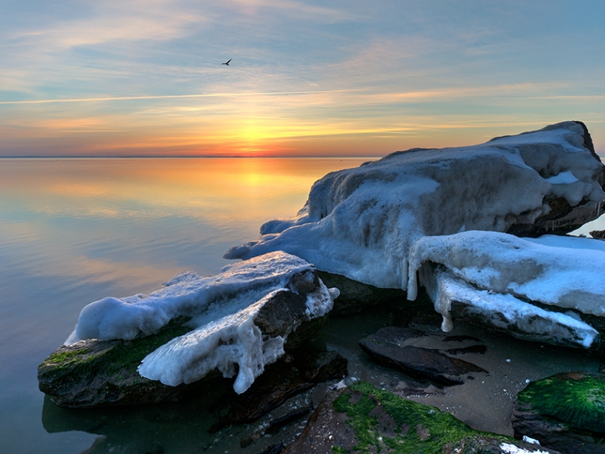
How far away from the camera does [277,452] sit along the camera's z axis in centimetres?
505

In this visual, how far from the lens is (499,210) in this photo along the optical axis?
1105 centimetres

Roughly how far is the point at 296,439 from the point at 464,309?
12.1ft

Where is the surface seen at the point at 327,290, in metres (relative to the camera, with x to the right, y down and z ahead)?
(0.54, 1.37, 8.02)

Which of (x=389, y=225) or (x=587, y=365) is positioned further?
(x=389, y=225)

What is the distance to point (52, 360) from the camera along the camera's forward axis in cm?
629

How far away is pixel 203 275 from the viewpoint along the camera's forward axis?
1272cm

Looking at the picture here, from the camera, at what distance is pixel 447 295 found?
7016 mm

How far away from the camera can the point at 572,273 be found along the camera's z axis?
20.4 ft

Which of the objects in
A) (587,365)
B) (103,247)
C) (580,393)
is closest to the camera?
(580,393)

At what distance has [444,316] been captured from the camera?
23.5ft

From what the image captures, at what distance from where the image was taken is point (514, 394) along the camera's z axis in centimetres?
573

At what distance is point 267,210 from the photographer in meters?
25.0

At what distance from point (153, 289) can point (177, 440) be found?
6414 mm

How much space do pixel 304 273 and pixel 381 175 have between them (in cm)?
514

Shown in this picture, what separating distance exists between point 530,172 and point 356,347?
7.87 metres

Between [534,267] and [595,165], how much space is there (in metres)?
8.20

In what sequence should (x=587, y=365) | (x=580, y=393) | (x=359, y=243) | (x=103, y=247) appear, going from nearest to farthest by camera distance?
1. (x=580, y=393)
2. (x=587, y=365)
3. (x=359, y=243)
4. (x=103, y=247)

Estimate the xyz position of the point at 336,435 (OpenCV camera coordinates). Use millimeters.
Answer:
(433, 2664, 4762)

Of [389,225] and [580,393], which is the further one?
[389,225]

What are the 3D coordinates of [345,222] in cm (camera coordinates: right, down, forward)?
(125, -14, 1085)

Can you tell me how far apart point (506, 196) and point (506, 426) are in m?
7.68

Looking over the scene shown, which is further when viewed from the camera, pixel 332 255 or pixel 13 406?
pixel 332 255
